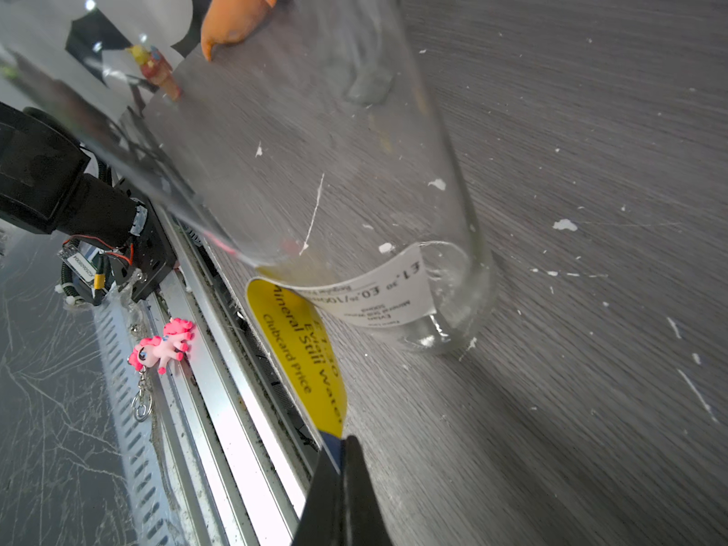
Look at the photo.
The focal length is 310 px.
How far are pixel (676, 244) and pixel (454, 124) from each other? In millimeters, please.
About 142 millimeters.
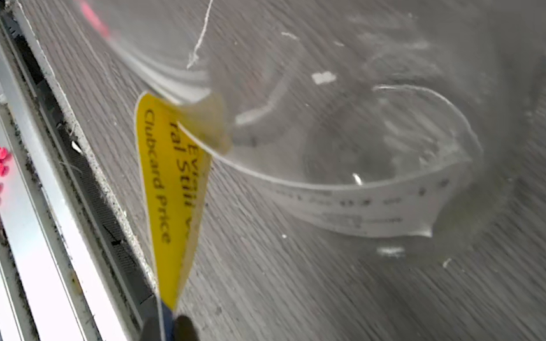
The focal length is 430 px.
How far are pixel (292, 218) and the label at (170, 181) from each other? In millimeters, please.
About 92 millimeters.
